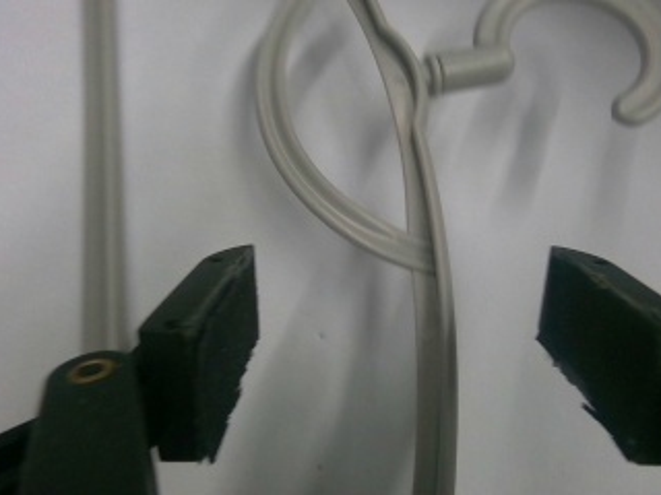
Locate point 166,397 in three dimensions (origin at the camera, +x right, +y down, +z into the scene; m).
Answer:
(-0.024, 0.022, 0.067)

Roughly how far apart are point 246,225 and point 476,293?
7.7 cm

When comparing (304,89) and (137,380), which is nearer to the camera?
(137,380)

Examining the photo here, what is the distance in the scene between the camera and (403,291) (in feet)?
0.463

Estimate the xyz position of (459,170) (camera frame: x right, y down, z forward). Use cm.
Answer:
(4.8, -2.9, 16.3)

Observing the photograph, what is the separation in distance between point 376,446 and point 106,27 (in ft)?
0.556

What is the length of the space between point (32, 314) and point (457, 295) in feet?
0.402

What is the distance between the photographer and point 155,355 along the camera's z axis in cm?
6.7

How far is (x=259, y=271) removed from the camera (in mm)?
139

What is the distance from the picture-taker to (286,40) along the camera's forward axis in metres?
0.175

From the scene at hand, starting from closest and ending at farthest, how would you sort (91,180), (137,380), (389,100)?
(137,380), (91,180), (389,100)

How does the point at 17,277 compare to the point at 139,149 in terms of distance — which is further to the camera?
the point at 139,149

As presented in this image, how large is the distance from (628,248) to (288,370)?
0.131 metres

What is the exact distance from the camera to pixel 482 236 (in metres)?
0.153

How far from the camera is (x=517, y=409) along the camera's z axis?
13.0 centimetres

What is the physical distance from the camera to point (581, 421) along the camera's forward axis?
13.1 cm

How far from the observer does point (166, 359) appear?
0.218ft
